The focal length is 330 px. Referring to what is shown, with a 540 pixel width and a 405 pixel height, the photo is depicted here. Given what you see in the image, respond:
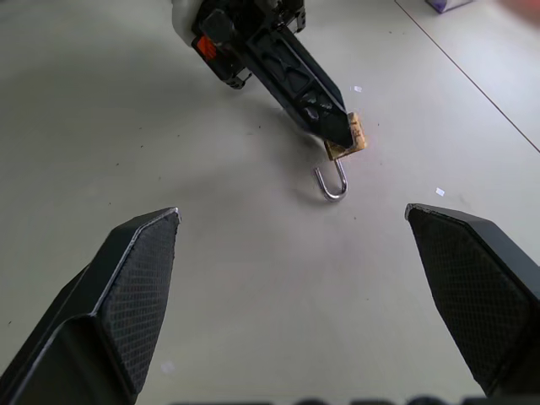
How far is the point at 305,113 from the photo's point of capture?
0.181 meters

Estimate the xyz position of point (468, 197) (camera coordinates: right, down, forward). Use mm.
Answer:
(132, -3, 216)

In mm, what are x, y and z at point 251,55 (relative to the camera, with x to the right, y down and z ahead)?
(-8, -76, 170)

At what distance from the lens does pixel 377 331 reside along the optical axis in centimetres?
16.4

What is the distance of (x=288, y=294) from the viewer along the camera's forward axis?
167 mm

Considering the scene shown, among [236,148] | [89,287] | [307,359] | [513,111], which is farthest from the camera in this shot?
[513,111]

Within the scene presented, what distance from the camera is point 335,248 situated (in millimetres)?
184

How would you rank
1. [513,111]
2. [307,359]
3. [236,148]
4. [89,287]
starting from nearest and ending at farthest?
[89,287]
[307,359]
[236,148]
[513,111]

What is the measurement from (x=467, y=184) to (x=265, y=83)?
15.0cm

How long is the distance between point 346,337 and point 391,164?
0.115 meters

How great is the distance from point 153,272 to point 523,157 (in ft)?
0.896

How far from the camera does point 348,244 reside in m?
0.186

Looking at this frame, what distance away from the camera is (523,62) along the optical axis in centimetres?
28.7

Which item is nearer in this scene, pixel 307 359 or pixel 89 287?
pixel 89 287

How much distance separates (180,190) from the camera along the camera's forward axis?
0.183 m

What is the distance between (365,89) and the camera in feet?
0.808

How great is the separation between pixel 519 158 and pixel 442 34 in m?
0.130

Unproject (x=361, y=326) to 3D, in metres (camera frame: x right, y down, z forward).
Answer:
(0.047, 0.062, 0.164)

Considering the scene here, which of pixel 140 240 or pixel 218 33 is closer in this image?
pixel 140 240

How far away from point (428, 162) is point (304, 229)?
0.343 ft

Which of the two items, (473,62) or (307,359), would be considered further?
(473,62)

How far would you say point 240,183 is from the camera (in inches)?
7.55

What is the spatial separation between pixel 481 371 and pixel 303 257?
11.3cm
